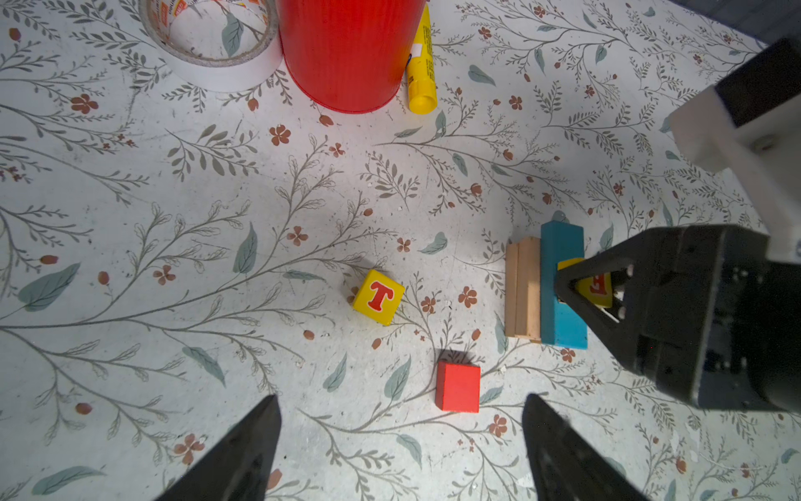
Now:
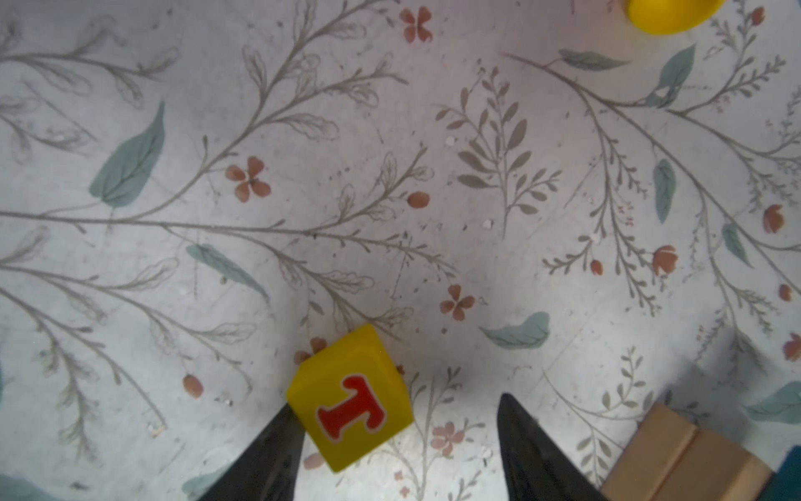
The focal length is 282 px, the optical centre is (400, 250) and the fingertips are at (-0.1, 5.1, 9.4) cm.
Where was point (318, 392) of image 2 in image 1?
[364, 297]
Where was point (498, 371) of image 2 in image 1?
[435, 264]
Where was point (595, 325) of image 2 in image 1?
[463, 227]
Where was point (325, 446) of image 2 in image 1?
[377, 316]
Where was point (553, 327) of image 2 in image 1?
[447, 236]
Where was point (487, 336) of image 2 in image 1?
[423, 252]
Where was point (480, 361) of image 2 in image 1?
[425, 264]
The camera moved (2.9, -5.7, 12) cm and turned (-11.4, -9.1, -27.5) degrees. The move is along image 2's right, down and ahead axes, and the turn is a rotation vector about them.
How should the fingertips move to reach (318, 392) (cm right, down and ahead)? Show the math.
Match in image 1: (364, 297)
Lens distortion: small
With the camera's turn undone = (364, 297) rotated by (11.4, 9.1, 27.5) degrees = (403, 231)
Disparity in y = 231 - 392 = -161 px
Pixels from centre = 231 - 250 = -19 px
Depth = (focal length * move down - pixels from centre * move ahead) / disparity = (282 * (-5.7) - (-19) * 12) / (-161) = (-1607.4 - (-228)) / (-161) = -1379.4 / (-161) = 8.6 cm
Right of the camera ~ -2.5 cm
Down from the camera ~ 4.0 cm
Offset = (right, down, depth) - fingertips = (-2.5, 4.0, 8.6) - (-0.1, 5.1, 9.4) = (-2.4, -1.1, -0.8) cm
Would closing now pinch that exact spot? maybe
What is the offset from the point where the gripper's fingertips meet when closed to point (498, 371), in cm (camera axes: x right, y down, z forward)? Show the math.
Match in image 1: (435, 264)
Lens distortion: small
With the camera's turn undone = (435, 264) rotated by (11.4, 9.1, 27.5) degrees = (483, 235)
Disparity in y = 235 - 371 = -136 px
Pixels from centre = 235 - 250 = -15 px
Depth = (focal length * move down - pixels from centre * move ahead) / disparity = (282 * (-5.7) - (-15) * 12) / (-136) = (-1607.4 - (-180)) / (-136) = -1427.4 / (-136) = 10.5 cm
Right of the camera ~ 3.6 cm
Down from the camera ~ 4.2 cm
Offset = (right, down, depth) - fingertips = (3.6, 4.2, 10.5) - (-0.1, 5.1, 9.4) = (3.7, -0.9, 1.1) cm
Would closing now pinch that exact spot? maybe
